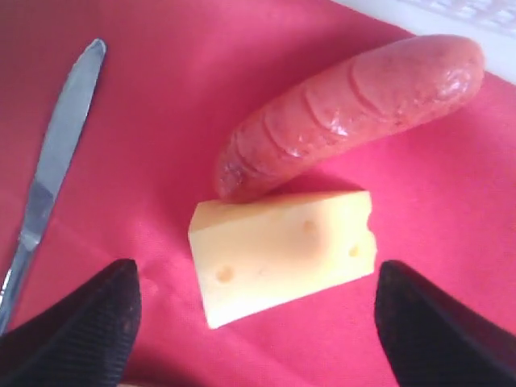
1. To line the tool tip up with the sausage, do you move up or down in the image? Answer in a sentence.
In the gripper's camera frame, the direction toward the sausage is up.
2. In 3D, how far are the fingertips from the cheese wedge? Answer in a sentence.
The gap between the jaw tips and the cheese wedge is about 2 cm.
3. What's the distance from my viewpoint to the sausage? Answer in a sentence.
Measured from the camera, the sausage is 12 cm away.
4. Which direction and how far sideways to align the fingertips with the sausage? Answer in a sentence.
The lateral offset of the sausage from the gripper fingertips is 3 cm to the right.
